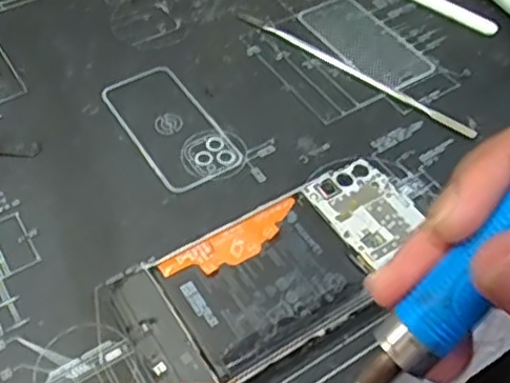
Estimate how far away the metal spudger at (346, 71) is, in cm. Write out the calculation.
Opposite edges: (240, 15), (477, 137)
Actual size ≈ 16.5 cm
Apparent size = √((477 − 240)² + (137 − 15)²) = 267 px
Focal length ≈ 690 px
Depth = focal length × actual size ÷ apparent size = 690 × 16.5 ÷ 267 = 42.6 cm
